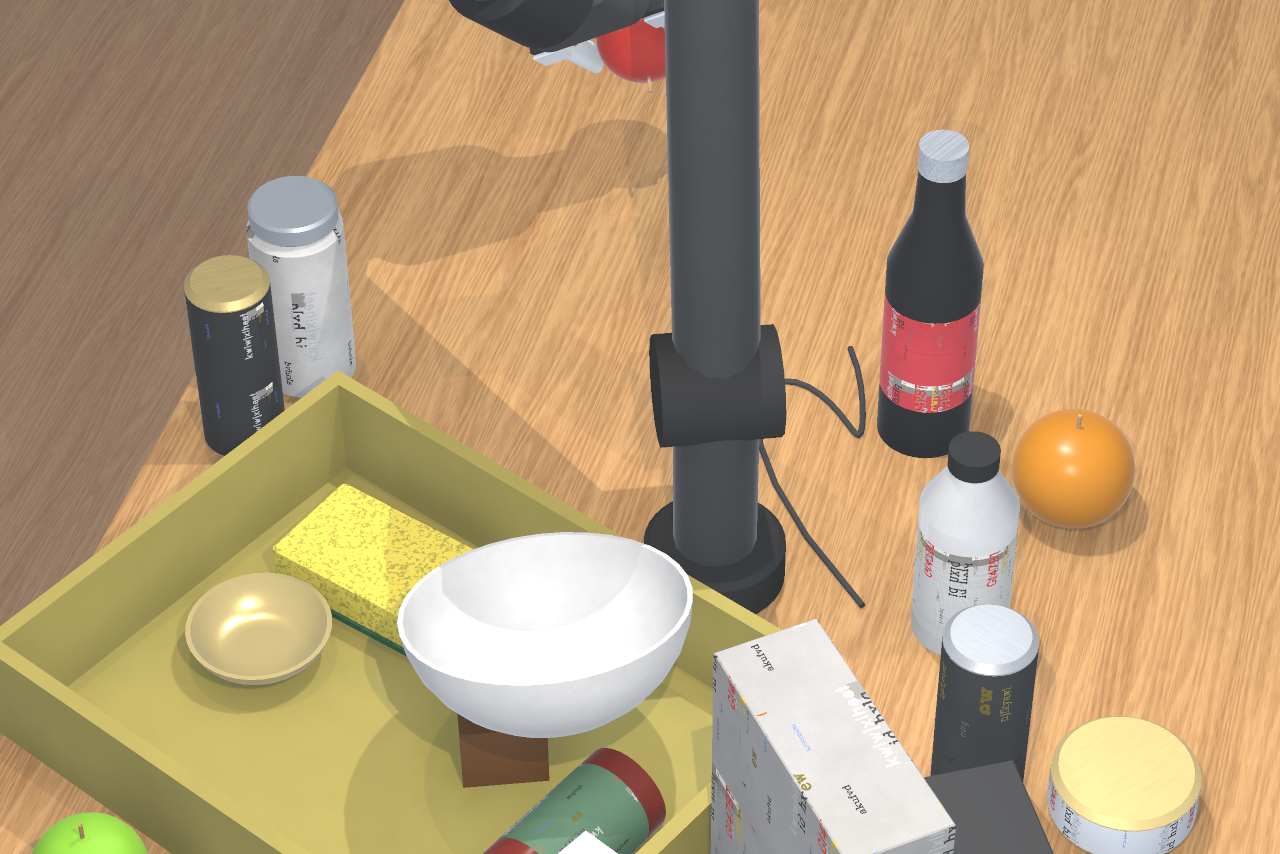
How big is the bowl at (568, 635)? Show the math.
Physical span ≈ 16.5 cm
Edge pixels: (399, 635), (686, 635)
Span in pixels = 686 - 399 = 287 px
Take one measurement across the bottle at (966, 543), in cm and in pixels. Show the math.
Physical span ≈ 5.7 cm
Edge pixels: (917, 539), (1015, 547)
Span in pixels = sqrt((1015 - 917)^2 + (547 - 539)^2) = 98 px
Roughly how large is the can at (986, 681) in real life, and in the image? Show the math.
Physical span ≈ 9.3 cm
Edge pixels: (979, 766), (993, 605)
Span in pixels = sqrt((993 - 979)^2 + (766 - 605)^2) = 162 px
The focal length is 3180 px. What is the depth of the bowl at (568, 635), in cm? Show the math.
Depth = focal length * physical span / span in pixels = 3180 * 16.5 / 287 = 182.8 cm
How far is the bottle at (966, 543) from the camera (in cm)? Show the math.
Depth = focal length * physical span / span in pixels = 3180 * 5.7 / 98 = 185.0 cm
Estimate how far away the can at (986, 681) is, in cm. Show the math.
Depth = focal length * physical span / span in pixels = 3180 * 9.3 / 162 = 182.6 cm
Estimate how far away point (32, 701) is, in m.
1.817
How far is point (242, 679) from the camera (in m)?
1.867
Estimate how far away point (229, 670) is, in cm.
189.6
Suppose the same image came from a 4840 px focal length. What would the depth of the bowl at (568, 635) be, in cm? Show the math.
Depth = focal length * physical span / span in pixels = 4840 * 16.5 / 287 = 278.3 cm
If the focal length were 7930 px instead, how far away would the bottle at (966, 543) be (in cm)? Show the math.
Depth = focal length * physical span / span in pixels = 7930 * 5.7 / 98 = 461.2 cm
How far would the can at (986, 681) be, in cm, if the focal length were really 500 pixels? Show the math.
Depth = focal length * physical span / span in pixels = 500 * 9.3 / 162 = 28.7 cm
